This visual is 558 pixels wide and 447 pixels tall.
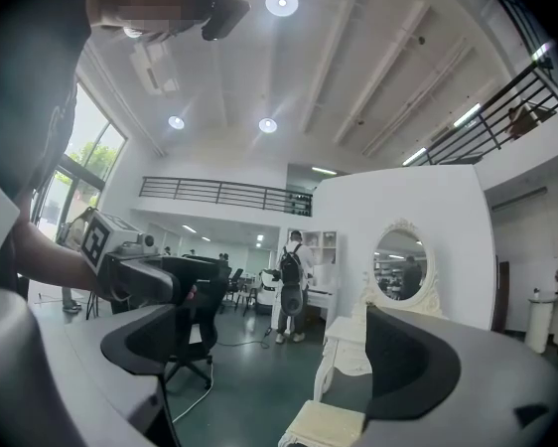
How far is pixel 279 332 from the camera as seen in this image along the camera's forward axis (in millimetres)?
1985

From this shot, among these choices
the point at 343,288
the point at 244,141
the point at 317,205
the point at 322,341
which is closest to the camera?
the point at 322,341

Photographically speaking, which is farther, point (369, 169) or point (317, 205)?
point (369, 169)

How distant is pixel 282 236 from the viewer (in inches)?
173.50

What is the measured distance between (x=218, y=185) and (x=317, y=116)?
13.404 ft

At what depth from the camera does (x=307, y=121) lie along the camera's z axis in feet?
15.349

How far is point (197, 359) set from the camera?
0.860 m

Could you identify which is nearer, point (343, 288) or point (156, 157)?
point (343, 288)

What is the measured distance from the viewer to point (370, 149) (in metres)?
5.334

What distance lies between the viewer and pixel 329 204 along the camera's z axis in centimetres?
367.8

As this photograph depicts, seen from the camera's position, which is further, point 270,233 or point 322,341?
point 270,233

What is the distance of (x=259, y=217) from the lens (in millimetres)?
4519

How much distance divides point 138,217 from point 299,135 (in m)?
6.667

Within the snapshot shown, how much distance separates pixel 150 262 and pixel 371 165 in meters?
7.411

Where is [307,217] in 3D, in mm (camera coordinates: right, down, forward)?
(893, -207, 4720)

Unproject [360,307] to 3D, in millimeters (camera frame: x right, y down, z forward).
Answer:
(687, 682, 1058)

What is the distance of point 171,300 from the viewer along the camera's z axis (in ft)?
0.358

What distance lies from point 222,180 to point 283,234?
2672mm

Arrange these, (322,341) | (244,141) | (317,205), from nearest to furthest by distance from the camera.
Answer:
1. (322,341)
2. (317,205)
3. (244,141)

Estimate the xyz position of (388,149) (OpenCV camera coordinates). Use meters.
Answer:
(4.416, -3.022, 5.078)

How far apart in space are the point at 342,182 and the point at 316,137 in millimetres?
3206

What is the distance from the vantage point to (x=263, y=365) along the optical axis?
4.265 feet

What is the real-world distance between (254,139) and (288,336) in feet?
19.912
